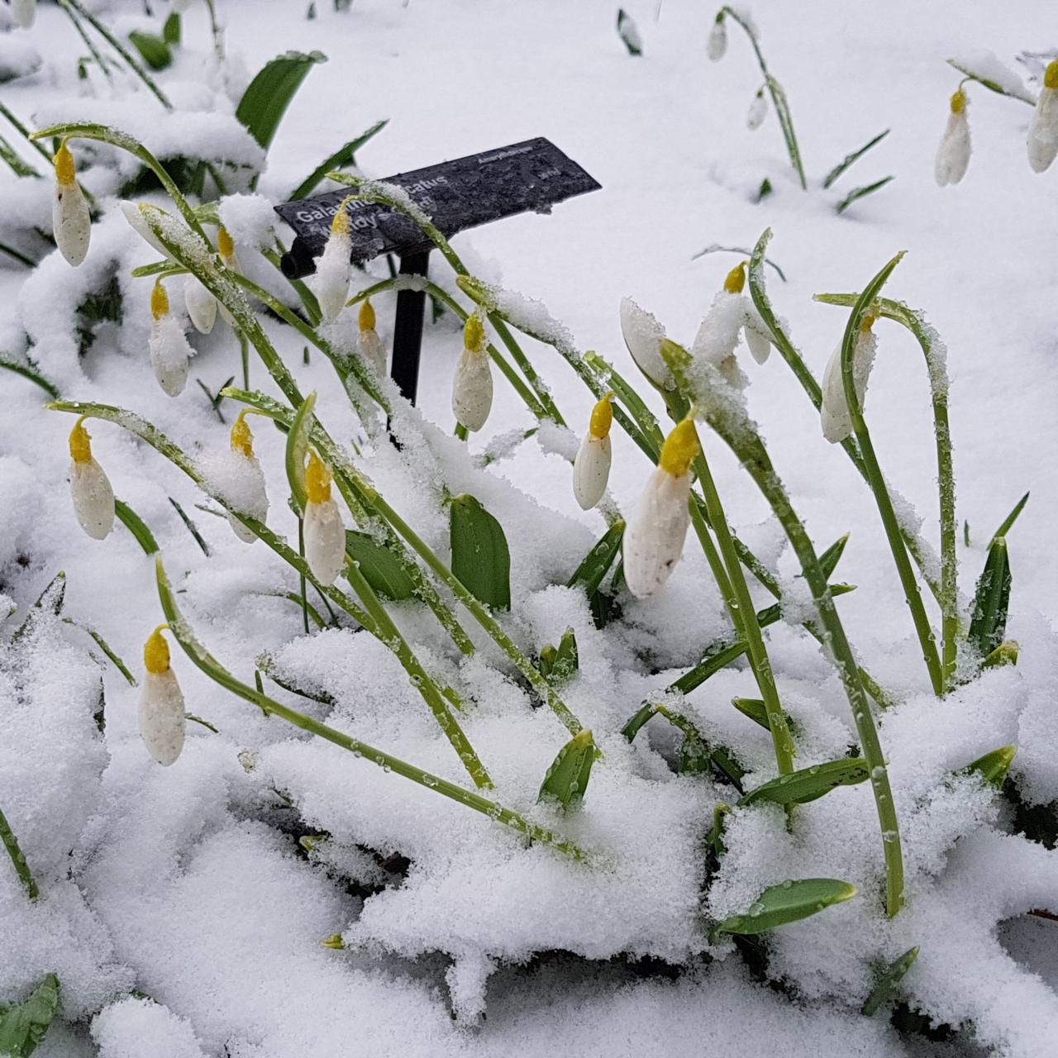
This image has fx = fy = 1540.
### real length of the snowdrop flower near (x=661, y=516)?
3.4 cm

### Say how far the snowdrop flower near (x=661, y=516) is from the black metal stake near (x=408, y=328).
25.1 cm

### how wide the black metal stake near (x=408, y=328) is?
0.9 cm

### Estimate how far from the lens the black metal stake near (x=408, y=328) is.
51.1 cm

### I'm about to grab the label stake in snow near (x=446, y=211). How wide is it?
9.7 cm

